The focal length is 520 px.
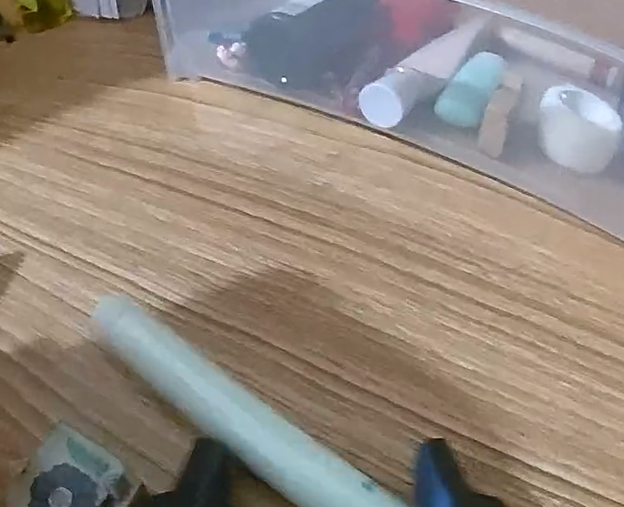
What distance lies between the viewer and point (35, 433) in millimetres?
130

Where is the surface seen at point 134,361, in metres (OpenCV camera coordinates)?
(-0.050, 0.029, 0.136)

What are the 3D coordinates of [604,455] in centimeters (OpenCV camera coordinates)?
(8.3, 5.4, 12.0)

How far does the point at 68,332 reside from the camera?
0.510 ft

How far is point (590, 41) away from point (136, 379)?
0.586 ft

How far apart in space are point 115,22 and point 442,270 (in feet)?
1.139

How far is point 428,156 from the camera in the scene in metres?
0.217

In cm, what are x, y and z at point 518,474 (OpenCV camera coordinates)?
(5.5, 5.6, 11.9)

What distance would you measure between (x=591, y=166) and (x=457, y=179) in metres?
0.056

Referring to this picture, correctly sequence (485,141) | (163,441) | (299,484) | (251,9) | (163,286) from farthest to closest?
1. (251,9)
2. (485,141)
3. (163,286)
4. (163,441)
5. (299,484)

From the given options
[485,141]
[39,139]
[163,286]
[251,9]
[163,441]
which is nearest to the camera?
[163,441]

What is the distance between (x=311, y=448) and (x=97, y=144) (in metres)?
0.191

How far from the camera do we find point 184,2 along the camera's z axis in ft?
0.776

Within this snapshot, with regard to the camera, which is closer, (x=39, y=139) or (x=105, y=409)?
(x=105, y=409)

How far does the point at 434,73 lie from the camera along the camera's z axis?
0.189 metres

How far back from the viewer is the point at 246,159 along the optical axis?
218mm

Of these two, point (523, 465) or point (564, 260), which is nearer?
point (523, 465)

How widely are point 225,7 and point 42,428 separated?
0.197 m

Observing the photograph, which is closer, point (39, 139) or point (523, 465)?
point (523, 465)

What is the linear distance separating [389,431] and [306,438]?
0.086ft

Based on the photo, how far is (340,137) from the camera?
22.8 cm

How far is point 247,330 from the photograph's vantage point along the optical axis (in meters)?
0.155

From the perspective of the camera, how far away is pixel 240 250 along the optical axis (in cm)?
17.9
